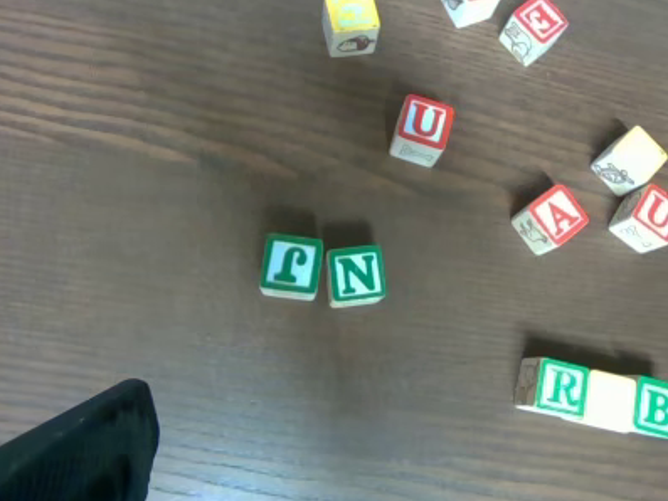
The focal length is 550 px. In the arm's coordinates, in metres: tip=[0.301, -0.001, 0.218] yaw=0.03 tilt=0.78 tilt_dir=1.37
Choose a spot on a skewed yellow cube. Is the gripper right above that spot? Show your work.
Skewed yellow cube: pixel (350, 14)
Going straight down, the gripper lands at: (324, 393)
Offset right in the picture ≈ 0.002 m
Offset up in the picture ≈ 0.225 m
Picture right, in the arm's axes = (cos(yaw), sin(yaw)) = (cos(0.03), sin(0.03)) = (1.000, 0.030)
Picture up, in the arm's axes = (-sin(yaw), cos(yaw)) = (-0.030, 1.000)
Move = offset right * picture right + offset up * picture up = 0.002 * (1.000, 0.030) + 0.225 * (-0.030, 1.000) = (-0.005, 0.225) m
Goal = tip + move = (0.301, -0.001) + (-0.005, 0.225) = (0.296, 0.224) m
Distance to move = sqrt((-0.005)^2 + 0.225^2) = 0.225 m
Lined up (within 0.02 m)? 0.225 >= 0.02, so no
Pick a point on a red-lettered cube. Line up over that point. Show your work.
Red-lettered cube: pixel (424, 123)
Going straight down, the gripper lands at: (324, 393)
Offset right in the picture ≈ 0.049 m
Offset up in the picture ≈ 0.156 m
Picture right, in the arm's axes = (cos(yaw), sin(yaw)) = (cos(0.03), sin(0.03)) = (1.000, 0.030)
Picture up, in the arm's axes = (-sin(yaw), cos(yaw)) = (-0.030, 1.000)
Move = offset right * picture right + offset up * picture up = 0.049 * (1.000, 0.030) + 0.156 * (-0.030, 1.000) = (0.044, 0.157) m
Goal = tip + move = (0.301, -0.001) + (0.044, 0.157) = (0.345, 0.156) m
Distance to move = sqrt(0.044^2 + 0.157^2) = 0.163 m
Lined up already (within 0.02 m)? 0.163 >= 0.02, so no
